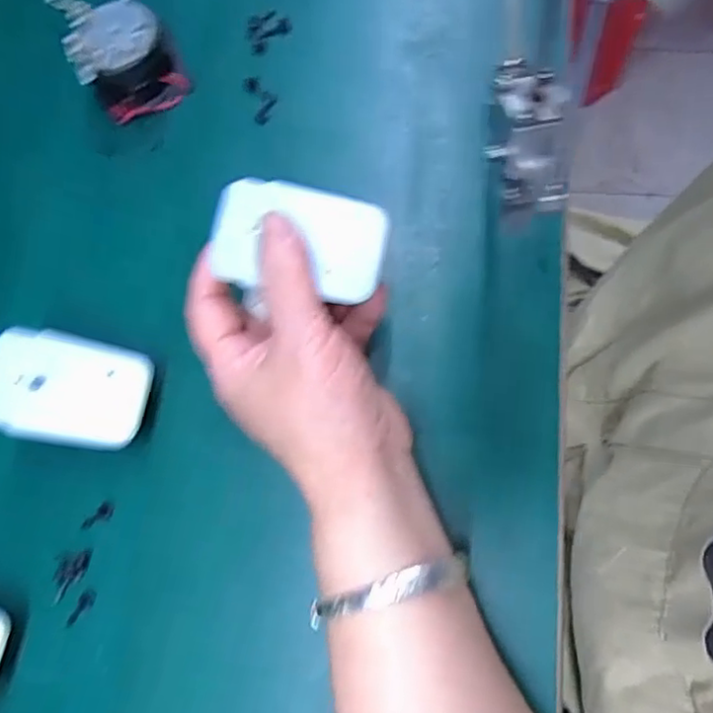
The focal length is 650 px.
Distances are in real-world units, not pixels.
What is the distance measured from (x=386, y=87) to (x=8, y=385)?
0.824 ft

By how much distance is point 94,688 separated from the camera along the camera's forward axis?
0.299 meters

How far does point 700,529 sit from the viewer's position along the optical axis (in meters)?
0.208

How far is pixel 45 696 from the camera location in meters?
0.296

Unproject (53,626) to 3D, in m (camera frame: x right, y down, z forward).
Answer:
(-0.141, 0.126, 0.303)

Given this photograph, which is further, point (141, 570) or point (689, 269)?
point (141, 570)

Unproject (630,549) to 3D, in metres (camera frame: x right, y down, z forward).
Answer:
(0.098, 0.069, 0.229)

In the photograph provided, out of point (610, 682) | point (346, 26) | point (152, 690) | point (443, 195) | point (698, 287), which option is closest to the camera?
point (610, 682)

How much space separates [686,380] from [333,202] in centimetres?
16.2

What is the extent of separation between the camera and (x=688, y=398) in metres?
0.254

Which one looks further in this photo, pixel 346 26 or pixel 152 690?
pixel 346 26

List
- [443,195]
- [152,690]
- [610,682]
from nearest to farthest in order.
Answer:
1. [610,682]
2. [152,690]
3. [443,195]

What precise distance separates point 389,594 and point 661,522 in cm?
9.9

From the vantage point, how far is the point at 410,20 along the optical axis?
0.375 m

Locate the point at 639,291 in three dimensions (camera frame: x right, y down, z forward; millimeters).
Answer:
(130, -30, 294)

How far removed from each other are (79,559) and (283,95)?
26.7 centimetres

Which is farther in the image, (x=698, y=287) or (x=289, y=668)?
(x=289, y=668)

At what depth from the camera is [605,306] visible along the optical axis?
0.317m

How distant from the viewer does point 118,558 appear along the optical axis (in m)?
0.313

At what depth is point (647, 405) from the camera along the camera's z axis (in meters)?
0.268

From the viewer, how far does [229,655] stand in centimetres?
31.0

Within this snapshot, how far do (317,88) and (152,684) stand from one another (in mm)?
322

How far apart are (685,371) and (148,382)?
0.786 feet
